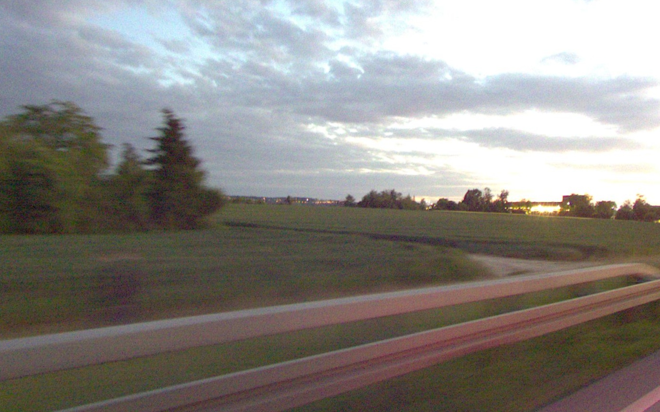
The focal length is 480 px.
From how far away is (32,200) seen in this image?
29.5m

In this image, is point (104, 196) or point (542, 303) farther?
point (104, 196)

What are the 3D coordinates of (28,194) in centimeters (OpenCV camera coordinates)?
(-1828, -62, 2950)

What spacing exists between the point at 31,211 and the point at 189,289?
2351 centimetres

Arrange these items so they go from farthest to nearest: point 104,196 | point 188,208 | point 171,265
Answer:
point 188,208 → point 104,196 → point 171,265

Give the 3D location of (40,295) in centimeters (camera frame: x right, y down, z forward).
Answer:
(-651, 194, 1087)

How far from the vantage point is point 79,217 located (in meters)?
31.9

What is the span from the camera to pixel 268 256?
1759cm

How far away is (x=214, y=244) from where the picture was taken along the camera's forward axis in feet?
73.3

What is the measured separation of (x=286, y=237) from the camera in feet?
92.9

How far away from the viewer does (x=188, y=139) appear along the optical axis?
1529 inches

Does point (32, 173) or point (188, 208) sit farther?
point (188, 208)

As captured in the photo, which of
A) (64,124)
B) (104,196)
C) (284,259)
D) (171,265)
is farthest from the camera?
(64,124)

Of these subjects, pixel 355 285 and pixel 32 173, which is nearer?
pixel 355 285

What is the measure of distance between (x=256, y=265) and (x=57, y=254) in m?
8.23

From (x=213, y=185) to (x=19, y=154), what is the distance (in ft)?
42.2

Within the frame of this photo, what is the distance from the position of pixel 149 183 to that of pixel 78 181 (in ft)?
16.1

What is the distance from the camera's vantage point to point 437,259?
1845 cm

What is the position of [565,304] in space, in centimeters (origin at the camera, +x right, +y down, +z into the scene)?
(461, 185, 908)

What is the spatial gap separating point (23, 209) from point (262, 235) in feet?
48.8

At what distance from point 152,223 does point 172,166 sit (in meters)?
4.62

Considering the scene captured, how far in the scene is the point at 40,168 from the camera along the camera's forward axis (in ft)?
98.9

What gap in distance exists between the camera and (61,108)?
4737 centimetres
